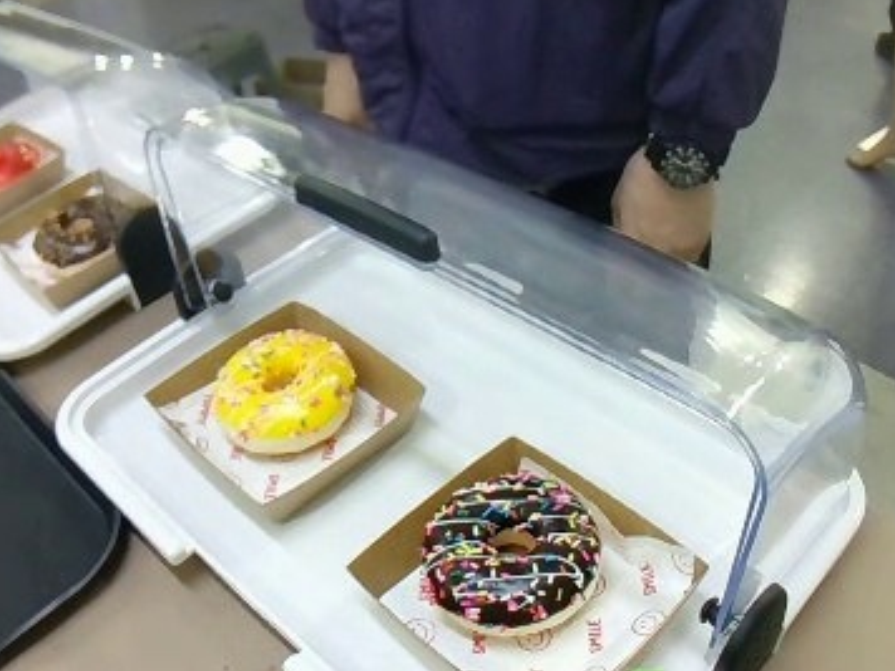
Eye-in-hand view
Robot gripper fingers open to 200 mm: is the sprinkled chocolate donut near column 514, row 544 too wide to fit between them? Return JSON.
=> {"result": false}
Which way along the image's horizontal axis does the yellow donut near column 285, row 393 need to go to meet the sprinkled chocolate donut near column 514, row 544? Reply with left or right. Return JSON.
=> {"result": "right"}
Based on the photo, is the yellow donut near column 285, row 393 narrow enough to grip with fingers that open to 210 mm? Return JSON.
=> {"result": true}
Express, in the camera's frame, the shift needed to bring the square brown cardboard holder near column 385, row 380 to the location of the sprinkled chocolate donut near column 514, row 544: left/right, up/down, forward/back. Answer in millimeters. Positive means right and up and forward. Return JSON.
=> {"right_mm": 71, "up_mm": -88, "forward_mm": -121}
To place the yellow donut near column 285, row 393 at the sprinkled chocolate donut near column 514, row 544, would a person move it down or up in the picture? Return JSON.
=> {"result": "down"}
